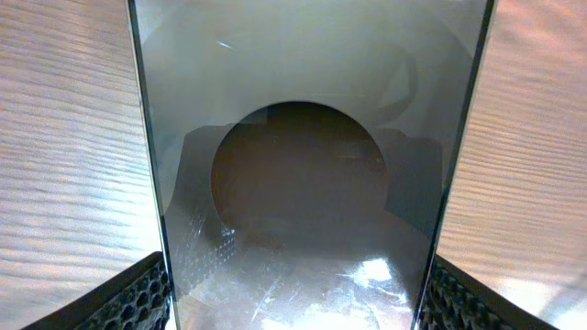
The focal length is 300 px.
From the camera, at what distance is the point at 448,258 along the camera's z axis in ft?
0.71

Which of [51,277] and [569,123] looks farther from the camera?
[569,123]

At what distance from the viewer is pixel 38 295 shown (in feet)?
0.53

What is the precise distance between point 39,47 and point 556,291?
1.296 feet

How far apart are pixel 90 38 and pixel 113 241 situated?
0.10m

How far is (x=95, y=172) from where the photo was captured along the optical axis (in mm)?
148

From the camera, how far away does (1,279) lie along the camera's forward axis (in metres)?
0.15

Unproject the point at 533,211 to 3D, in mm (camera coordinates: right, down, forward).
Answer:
(178, 35, 221)

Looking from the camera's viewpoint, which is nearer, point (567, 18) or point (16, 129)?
point (16, 129)

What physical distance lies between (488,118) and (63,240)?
256 mm

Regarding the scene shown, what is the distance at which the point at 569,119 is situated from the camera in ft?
0.66

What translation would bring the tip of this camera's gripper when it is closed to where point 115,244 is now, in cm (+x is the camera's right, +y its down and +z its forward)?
(-9.8, 0.9, 6.6)

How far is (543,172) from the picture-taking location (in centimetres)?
21.2

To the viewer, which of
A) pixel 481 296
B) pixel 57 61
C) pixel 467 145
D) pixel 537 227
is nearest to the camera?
pixel 481 296

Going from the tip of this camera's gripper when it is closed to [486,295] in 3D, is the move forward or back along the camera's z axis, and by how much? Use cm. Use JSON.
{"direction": "back", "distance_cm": 2.8}

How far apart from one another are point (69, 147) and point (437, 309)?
0.17m

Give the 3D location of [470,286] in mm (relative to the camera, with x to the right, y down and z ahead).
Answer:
(42, 29, 71)

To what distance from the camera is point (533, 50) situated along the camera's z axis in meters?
0.18

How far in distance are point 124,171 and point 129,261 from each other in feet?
0.17

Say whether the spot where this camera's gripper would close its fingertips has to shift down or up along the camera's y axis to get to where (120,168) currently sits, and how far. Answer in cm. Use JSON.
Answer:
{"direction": "up", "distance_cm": 3.2}

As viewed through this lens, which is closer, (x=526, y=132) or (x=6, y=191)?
(x=6, y=191)

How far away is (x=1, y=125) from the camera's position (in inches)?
5.24

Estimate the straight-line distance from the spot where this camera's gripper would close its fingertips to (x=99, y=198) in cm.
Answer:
11.6

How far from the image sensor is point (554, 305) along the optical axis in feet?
0.86

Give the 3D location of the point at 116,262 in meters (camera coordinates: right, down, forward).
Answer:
(-0.100, 0.054, 0.165)

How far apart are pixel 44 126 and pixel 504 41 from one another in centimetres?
24.9

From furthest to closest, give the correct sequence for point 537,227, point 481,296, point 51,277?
1. point 537,227
2. point 51,277
3. point 481,296
